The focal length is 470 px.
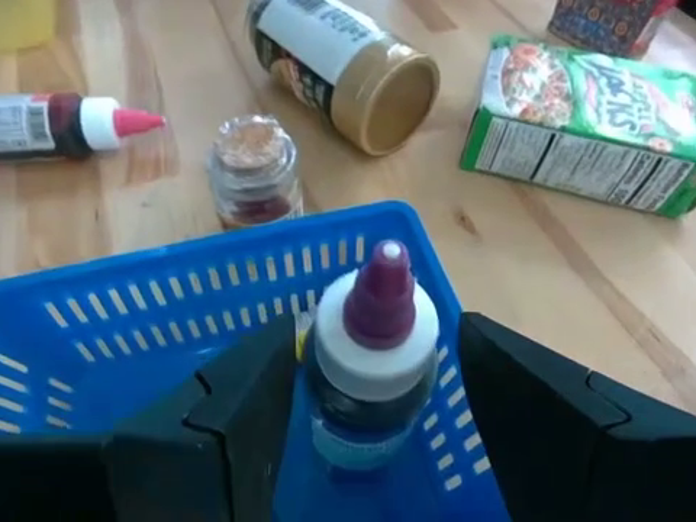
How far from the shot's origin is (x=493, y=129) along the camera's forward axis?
0.240 metres

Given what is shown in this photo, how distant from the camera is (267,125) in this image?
0.195 meters

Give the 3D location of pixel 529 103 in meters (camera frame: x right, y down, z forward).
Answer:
(0.093, -0.080, 0.238)

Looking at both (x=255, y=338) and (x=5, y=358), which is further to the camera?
(x=5, y=358)

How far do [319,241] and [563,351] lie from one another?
11.9cm

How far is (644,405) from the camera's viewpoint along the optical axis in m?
0.064

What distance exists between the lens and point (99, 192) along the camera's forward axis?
0.250 meters

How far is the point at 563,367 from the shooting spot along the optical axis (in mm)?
77

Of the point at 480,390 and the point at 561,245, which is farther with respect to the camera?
the point at 561,245

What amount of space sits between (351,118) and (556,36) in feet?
0.706

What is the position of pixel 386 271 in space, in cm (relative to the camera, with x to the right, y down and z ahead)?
(0.7, 0.2, 8.8)

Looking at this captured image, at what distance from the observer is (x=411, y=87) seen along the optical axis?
243 mm

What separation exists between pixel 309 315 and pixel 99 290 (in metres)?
0.082

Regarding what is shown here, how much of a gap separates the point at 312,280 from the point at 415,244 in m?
0.047

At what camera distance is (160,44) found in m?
0.332

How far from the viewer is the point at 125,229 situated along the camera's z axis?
0.236 metres

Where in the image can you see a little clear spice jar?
(251, 168)

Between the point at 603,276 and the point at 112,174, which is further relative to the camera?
the point at 112,174
